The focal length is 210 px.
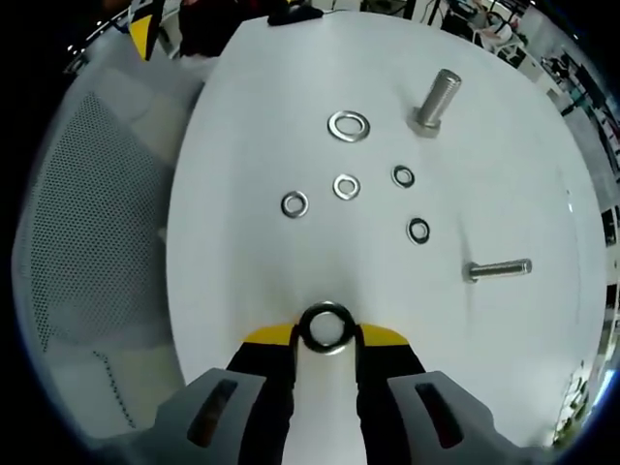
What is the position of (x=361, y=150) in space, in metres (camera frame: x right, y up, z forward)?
(0.034, 0.065, 0.143)

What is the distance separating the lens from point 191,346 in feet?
0.379

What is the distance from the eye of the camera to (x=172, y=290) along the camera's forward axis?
0.407ft

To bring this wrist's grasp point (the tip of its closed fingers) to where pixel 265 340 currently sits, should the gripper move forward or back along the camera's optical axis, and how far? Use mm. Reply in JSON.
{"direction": "back", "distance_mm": 42}

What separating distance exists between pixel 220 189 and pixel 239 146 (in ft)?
0.129

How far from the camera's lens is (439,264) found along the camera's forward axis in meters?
0.124

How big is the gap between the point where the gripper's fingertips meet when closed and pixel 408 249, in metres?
0.078

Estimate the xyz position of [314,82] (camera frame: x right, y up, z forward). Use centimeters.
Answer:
(-0.3, 15.3, 16.2)

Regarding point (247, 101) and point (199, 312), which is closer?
point (199, 312)

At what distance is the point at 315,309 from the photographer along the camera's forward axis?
0.395 ft

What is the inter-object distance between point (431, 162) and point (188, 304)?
21.6 centimetres

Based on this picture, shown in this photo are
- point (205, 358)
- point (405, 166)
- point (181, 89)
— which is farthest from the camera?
point (181, 89)

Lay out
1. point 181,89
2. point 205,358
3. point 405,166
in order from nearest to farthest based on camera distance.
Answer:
point 205,358, point 405,166, point 181,89

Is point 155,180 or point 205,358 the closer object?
point 205,358

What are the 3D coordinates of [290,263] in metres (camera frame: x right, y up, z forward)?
(-0.017, -0.016, 0.127)

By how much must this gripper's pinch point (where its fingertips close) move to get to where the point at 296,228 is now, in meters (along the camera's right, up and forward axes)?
(-0.017, 0.068, 0.006)

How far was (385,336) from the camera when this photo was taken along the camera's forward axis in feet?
0.292

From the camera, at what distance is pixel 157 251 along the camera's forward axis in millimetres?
133

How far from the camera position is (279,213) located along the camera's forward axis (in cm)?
13.4

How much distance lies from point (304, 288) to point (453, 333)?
4.50 inches

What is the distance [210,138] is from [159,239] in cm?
9.9

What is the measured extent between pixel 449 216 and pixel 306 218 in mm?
107

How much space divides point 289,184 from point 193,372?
0.528 feet

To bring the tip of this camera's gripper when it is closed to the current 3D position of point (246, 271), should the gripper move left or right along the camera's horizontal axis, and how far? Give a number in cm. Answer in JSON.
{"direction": "left", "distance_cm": 4.9}

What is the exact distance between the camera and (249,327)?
11.9cm

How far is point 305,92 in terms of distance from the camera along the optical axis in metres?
0.158
